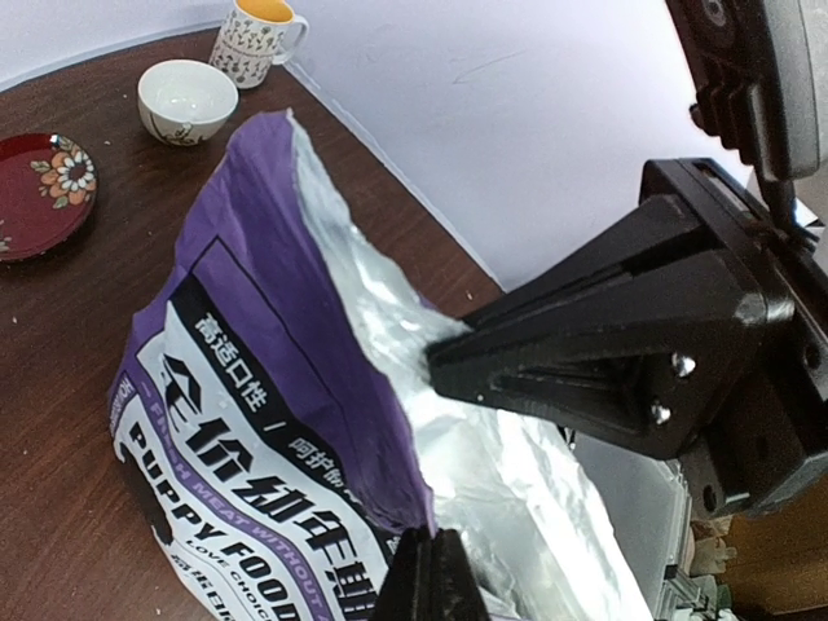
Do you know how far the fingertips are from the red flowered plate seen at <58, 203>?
449 mm from the fingertips.
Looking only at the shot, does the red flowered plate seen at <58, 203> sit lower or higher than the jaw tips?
In the shot, the red flowered plate seen at <58, 203> appears higher than the jaw tips.
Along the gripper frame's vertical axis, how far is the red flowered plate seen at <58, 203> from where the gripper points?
It's 65 mm up in the gripper's frame.
